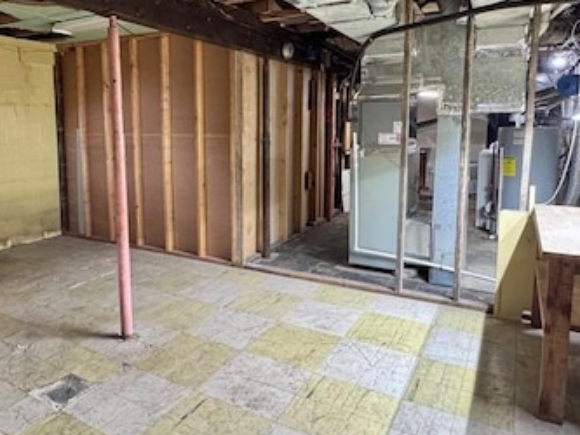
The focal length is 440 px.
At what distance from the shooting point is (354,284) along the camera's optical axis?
155 inches

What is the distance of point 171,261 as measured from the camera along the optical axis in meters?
4.49

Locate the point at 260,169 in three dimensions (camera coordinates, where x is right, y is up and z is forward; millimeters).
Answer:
(-340, 525, 4557)

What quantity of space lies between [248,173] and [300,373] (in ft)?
7.64

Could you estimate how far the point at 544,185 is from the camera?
17.2ft

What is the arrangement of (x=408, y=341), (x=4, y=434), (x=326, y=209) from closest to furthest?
(x=4, y=434) → (x=408, y=341) → (x=326, y=209)

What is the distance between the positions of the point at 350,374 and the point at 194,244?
255 centimetres

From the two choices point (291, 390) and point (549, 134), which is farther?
point (549, 134)

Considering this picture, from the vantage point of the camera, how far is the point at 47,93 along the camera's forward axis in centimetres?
498

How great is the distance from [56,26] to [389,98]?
10.8 ft

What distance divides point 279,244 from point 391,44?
2.48 meters

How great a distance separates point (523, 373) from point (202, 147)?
3.20m

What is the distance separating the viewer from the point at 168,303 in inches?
136

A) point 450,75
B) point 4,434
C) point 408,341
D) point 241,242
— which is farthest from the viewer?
point 241,242

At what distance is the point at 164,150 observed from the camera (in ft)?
15.1

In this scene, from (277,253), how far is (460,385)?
2584mm

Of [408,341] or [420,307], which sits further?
[420,307]

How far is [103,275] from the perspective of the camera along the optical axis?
4.01m

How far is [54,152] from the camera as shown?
522 centimetres

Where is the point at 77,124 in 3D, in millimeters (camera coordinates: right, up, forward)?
(-2686, 1182, 5117)

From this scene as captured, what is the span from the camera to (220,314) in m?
3.29

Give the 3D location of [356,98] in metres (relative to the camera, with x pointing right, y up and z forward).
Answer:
(0.59, 1.14, 4.12)

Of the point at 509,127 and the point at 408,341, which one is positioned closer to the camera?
the point at 408,341
